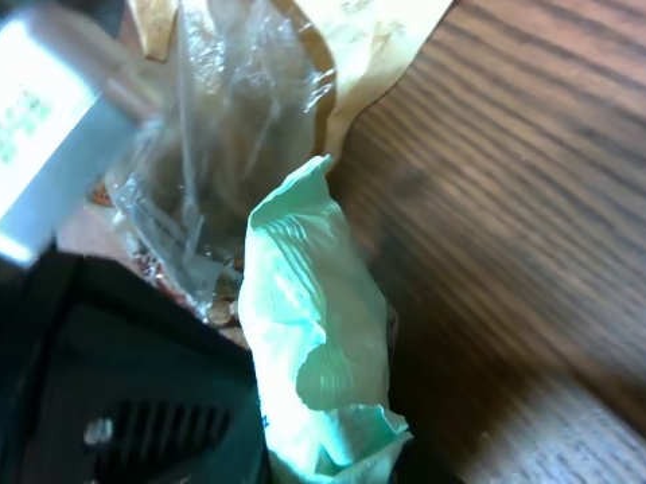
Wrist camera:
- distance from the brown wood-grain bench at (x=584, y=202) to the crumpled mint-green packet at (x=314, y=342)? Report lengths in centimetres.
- About 6.7 cm.
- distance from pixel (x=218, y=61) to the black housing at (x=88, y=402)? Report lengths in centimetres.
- About 10.6 cm.
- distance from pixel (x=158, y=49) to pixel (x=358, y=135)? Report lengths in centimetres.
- About 7.7 cm.
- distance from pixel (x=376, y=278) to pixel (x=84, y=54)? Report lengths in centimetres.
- About 9.9 cm.
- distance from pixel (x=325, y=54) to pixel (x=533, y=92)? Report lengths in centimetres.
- About 5.9 cm.
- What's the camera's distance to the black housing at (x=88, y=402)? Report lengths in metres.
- The black housing at (x=88, y=402) sits about 0.100 m away.
